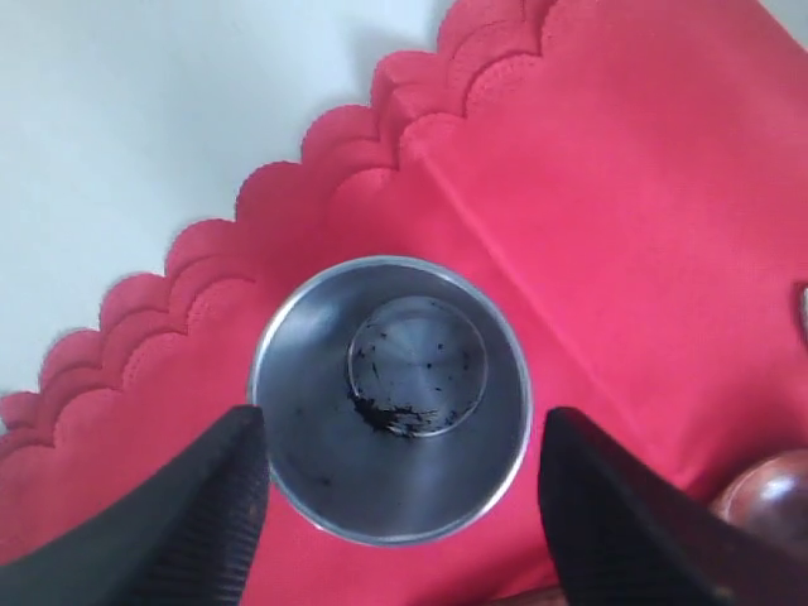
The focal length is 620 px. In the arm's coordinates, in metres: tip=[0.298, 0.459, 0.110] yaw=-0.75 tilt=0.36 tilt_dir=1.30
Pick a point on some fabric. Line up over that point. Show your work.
Fabric: at (596, 157)
Spot straight below the gripper: (454, 352)
Error right in the image ~ 0.052 m
Error up in the image ~ 0.077 m
Image right, in the arm's axes = (cos(yaw), sin(yaw)) = (cos(-0.75), sin(-0.75)) = (0.732, -0.682)
Image up, in the arm's axes = (-sin(yaw), cos(yaw)) = (0.682, 0.732)
Move = error right * image right + error up * image up = 0.052 * (0.732, -0.682) + 0.077 * (0.682, 0.732) = (0.091, 0.021) m
Goal = tip + move = (0.298, 0.459) + (0.091, 0.021) = (0.389, 0.480) m
Length of the move = sqrt(0.091**2 + 0.021**2) = 0.093 m
Lined up before the move (within 0.02 m)? 0.093 >= 0.02, so no
